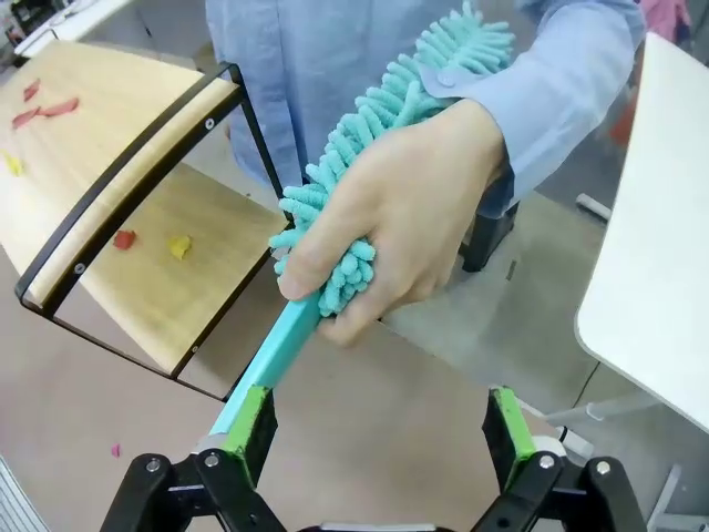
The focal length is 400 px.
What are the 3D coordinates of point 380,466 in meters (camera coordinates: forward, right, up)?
(0.450, 0.032, -0.233)

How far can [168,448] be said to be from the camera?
0.471 meters

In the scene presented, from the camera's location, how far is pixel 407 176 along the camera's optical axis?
0.181 metres

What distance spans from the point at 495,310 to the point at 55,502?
56.38 inches

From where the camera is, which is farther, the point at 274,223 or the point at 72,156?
the point at 274,223

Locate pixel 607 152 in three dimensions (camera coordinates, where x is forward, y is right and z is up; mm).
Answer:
(1704, 1308, 633)

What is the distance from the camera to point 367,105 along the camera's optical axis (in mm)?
226

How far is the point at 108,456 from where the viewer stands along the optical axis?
466mm

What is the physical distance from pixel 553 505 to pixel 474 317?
1397mm

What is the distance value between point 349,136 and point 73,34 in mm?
1648

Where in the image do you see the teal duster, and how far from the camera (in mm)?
[387, 99], 228 mm

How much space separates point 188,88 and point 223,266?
0.192m

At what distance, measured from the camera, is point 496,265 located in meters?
1.501

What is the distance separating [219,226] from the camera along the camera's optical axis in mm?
418

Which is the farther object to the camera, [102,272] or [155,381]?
[155,381]

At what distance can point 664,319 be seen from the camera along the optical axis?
50.0 cm

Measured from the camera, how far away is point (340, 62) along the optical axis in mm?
435
